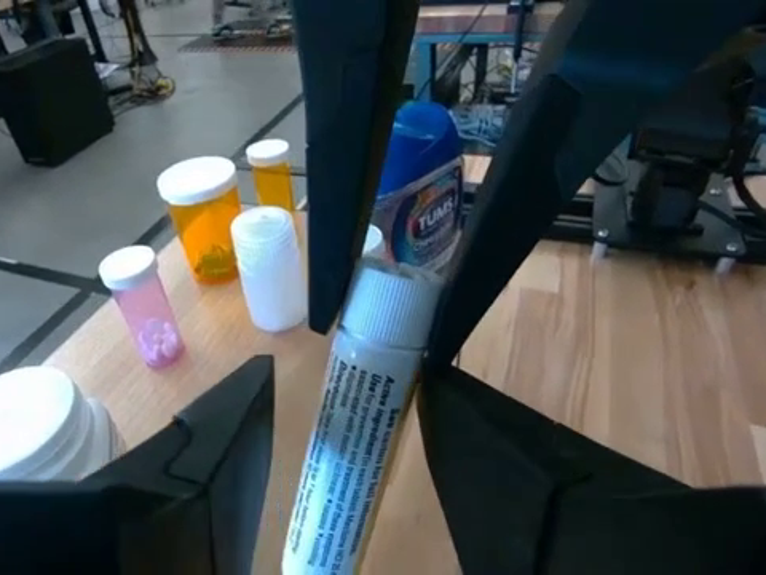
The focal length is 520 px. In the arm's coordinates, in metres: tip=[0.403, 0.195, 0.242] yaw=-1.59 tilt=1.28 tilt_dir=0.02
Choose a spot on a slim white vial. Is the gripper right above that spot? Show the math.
Slim white vial: at (351, 417)
Where the gripper would land: (355, 382)
Error right in the image ≈ -0.001 m
Error up in the image ≈ -0.010 m
Image right, in the arm's axes = (cos(yaw), sin(yaw)) = (cos(-1.59), sin(-1.59)) = (-0.019, -1.000)
Image up, in the arm's axes = (-sin(yaw), cos(yaw)) = (1.000, -0.019)
Move = error right × image right + error up × image up = -0.001 × (-0.019, -1.000) + (-0.010) × (1.000, -0.019) = (-0.010, 0.001) m
Target = tip + move = (0.403, 0.195) + (-0.010, 0.001) = (0.393, 0.196) m
Length of the move = √((-0.010)² + 0.001²) = 0.010 m
Lined up (within 0.02 m)? 0.010 < 0.02, so yes
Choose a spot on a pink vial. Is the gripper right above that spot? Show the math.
Pink vial: at (141, 304)
Where the gripper would land: (355, 382)
Error right in the image ≈ -0.099 m
Error up in the image ≈ 0.119 m
Image right, in the arm's axes = (cos(yaw), sin(yaw)) = (cos(-1.59), sin(-1.59)) = (-0.019, -1.000)
Image up, in the arm's axes = (-sin(yaw), cos(yaw)) = (1.000, -0.019)
Move = error right × image right + error up × image up = -0.099 × (-0.019, -1.000) + 0.119 × (1.000, -0.019) = (0.121, 0.097) m
Target = tip + move = (0.403, 0.195) + (0.121, 0.097) = (0.524, 0.292) m
Length of the move = √(0.121² + 0.097²) = 0.155 m
Lined up (within 0.02 m)? 0.155 ≥ 0.02, so no
